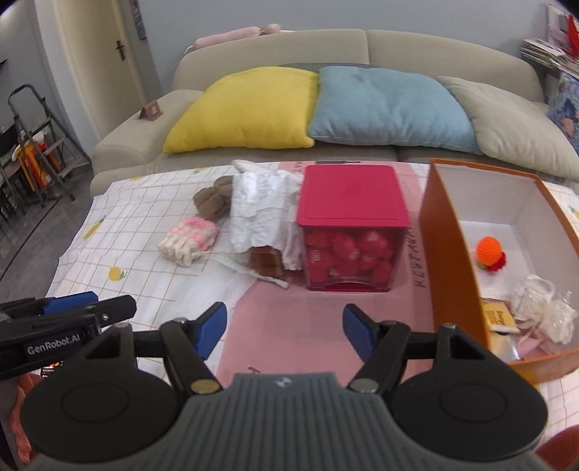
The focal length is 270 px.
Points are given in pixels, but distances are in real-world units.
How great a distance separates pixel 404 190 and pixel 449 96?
0.39 metres

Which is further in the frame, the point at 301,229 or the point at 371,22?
the point at 371,22

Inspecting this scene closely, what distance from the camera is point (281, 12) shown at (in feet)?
3.25

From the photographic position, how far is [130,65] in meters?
2.06

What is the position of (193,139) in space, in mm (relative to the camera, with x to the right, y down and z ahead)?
(-247, -279, 655)

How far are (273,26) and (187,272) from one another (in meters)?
1.29

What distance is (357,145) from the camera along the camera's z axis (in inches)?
24.03

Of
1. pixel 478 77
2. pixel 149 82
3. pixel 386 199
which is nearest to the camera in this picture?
pixel 386 199

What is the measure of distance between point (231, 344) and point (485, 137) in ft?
2.20

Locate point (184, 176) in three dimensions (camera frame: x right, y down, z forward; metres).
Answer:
(-0.252, -0.167, 0.618)

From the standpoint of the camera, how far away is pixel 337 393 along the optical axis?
50 millimetres

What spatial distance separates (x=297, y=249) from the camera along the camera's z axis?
0.34m

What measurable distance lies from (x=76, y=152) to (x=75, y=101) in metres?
0.46

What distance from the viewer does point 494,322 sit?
0.748 feet

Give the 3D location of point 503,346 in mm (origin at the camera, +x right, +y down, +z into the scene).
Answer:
(229, 108, 202)

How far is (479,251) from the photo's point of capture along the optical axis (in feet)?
1.03

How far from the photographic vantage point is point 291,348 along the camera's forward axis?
0.989ft

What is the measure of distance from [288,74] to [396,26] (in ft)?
2.56

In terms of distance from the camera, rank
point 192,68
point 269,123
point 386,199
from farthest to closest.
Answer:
1. point 192,68
2. point 269,123
3. point 386,199

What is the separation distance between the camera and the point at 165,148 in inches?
27.53

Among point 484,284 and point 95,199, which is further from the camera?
point 95,199

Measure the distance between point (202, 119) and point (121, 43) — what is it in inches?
101.31
